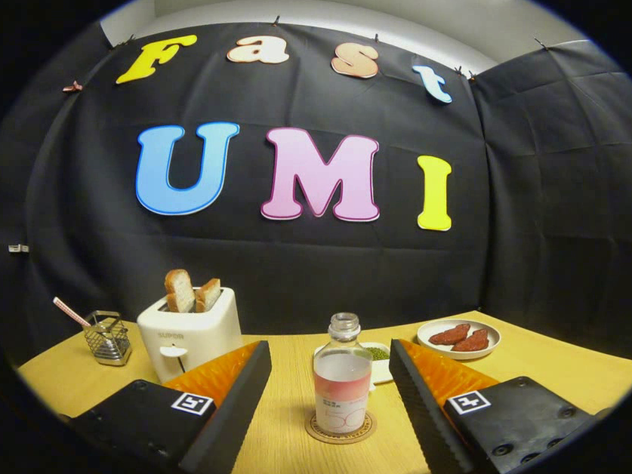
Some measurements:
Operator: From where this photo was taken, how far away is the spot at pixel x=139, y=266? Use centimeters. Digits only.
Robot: 53.1
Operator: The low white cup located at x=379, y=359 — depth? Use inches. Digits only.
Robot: 16.0
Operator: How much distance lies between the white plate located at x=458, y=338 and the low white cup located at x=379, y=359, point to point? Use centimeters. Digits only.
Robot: 19.5
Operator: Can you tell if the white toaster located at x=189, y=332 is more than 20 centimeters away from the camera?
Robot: Yes
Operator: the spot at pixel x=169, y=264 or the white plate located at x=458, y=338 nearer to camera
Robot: white plate located at x=458, y=338
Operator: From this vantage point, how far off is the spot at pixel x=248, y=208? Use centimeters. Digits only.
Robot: 62.0
